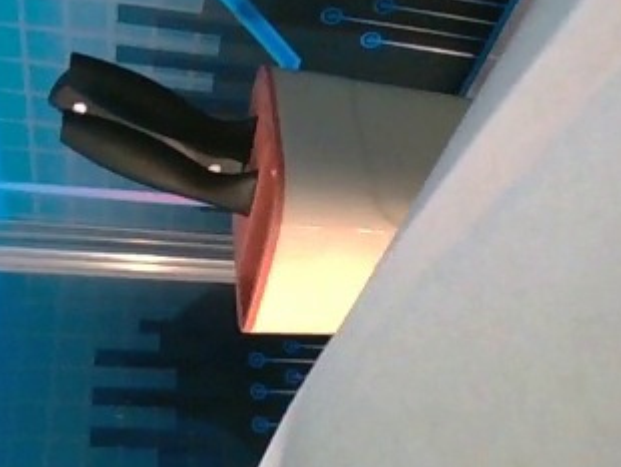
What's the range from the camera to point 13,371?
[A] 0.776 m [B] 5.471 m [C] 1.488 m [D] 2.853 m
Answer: A
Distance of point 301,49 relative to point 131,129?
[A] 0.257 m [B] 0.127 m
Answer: A
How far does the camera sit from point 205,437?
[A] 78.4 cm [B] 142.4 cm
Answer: A
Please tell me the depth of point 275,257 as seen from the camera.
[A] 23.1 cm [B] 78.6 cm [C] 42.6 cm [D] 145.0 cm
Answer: C
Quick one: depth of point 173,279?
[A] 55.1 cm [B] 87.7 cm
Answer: B
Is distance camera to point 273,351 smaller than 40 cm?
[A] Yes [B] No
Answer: B
